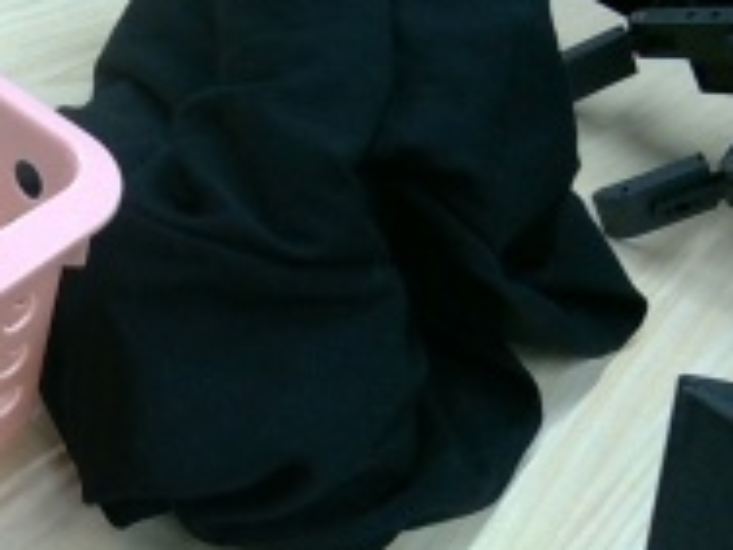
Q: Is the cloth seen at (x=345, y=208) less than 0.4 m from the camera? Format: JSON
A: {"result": true}
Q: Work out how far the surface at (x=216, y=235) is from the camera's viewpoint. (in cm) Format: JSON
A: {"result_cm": 17.5}
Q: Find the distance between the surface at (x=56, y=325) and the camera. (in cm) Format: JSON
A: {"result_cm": 18.3}
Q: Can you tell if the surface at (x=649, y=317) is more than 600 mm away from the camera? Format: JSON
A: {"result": false}
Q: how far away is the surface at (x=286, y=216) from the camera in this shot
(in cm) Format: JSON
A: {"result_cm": 18.3}
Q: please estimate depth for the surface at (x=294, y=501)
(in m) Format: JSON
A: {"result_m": 0.176}
